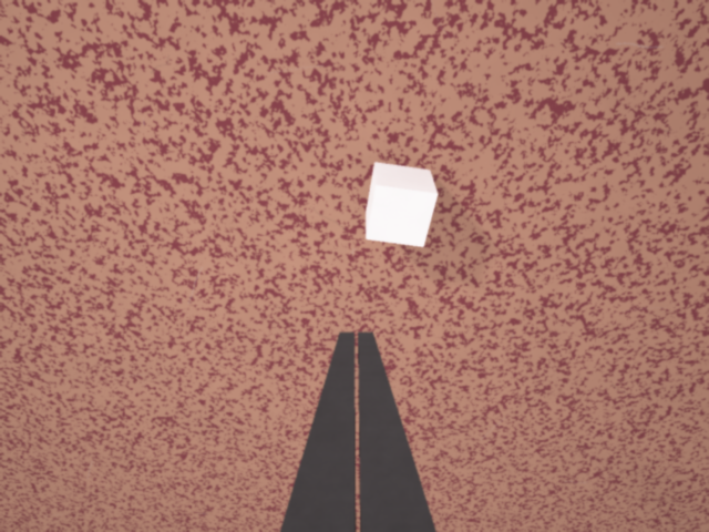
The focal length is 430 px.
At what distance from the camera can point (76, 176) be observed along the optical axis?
0.685 feet

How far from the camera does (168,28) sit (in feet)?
0.565

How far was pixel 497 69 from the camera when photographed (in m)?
0.178

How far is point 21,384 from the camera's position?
295 millimetres

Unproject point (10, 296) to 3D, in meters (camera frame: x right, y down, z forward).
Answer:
(-0.199, 0.018, 0.252)

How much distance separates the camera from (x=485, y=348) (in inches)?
10.49

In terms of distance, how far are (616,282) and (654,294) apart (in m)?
0.025

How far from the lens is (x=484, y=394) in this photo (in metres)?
0.290

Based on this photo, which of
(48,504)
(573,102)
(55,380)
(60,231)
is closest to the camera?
(573,102)

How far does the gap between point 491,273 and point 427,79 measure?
10.7cm

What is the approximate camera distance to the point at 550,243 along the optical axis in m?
0.224

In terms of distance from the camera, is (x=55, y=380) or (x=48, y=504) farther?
(x=48, y=504)

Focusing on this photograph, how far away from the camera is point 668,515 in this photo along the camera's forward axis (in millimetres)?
373

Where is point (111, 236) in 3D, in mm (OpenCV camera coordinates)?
(-127, -15, 227)

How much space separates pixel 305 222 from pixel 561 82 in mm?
129

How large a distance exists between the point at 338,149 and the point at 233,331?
5.18 inches

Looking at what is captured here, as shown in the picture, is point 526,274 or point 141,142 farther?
point 526,274
